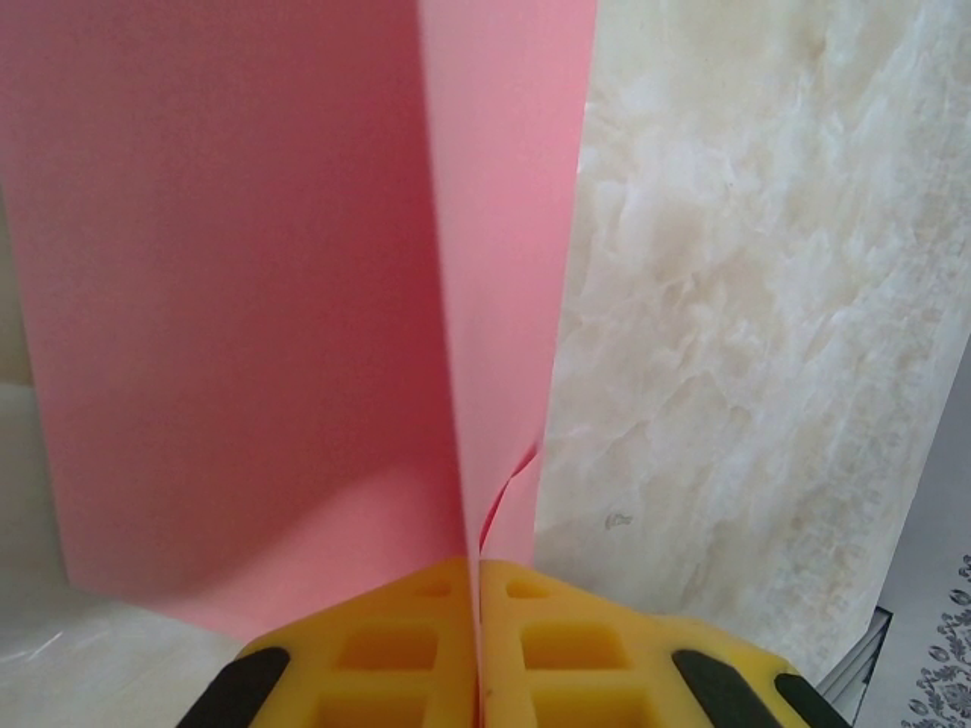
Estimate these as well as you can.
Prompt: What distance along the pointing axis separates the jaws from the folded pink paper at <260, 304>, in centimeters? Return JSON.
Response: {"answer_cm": 1.3}

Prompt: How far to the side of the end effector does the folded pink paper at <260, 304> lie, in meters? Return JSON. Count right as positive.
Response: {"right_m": -0.032}

